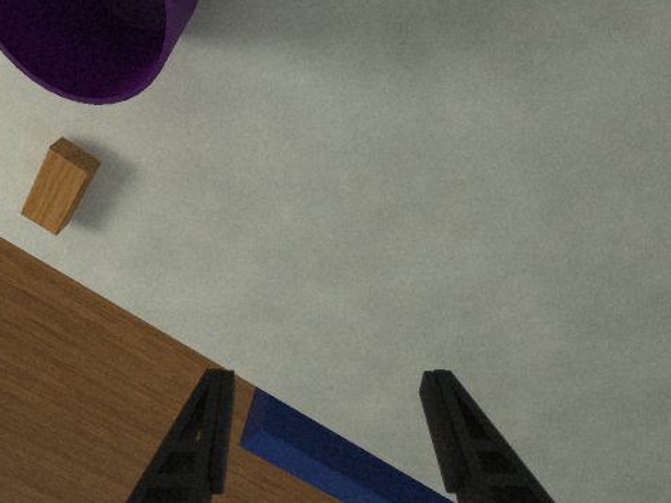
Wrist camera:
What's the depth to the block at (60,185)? Its depth is about 32.8 cm.
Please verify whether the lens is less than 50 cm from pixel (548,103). Yes.
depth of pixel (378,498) I'd estimate 140.7 cm.
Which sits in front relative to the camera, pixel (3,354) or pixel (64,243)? Pixel (64,243) is closer.
